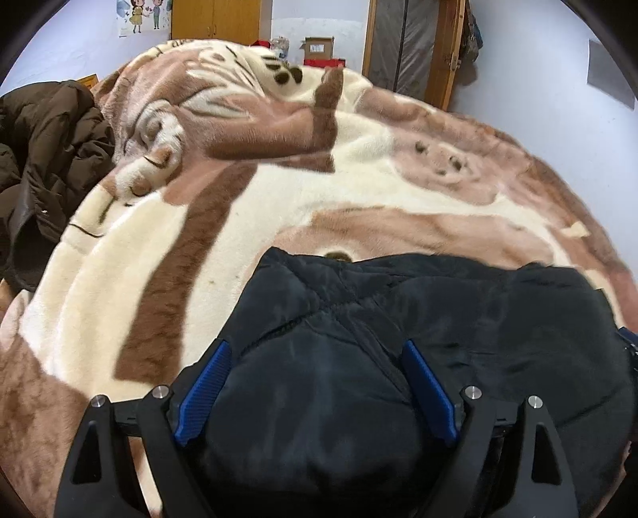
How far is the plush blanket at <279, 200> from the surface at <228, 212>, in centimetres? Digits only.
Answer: 6.4
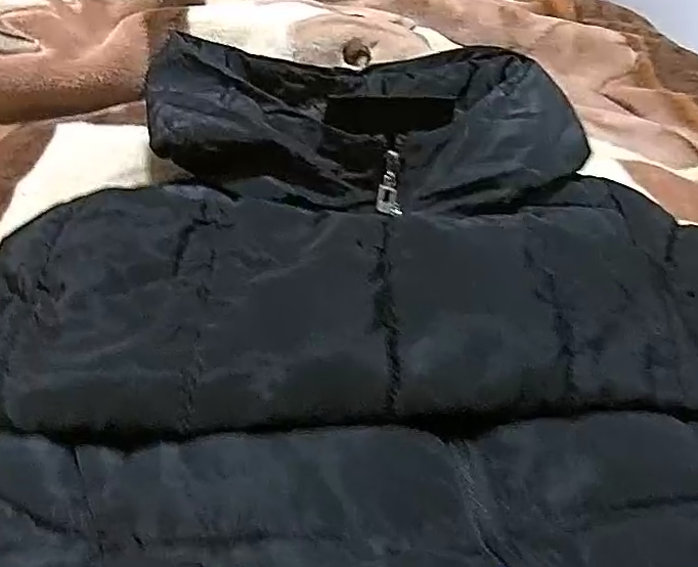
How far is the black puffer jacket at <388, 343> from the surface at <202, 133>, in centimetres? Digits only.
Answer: 20.7
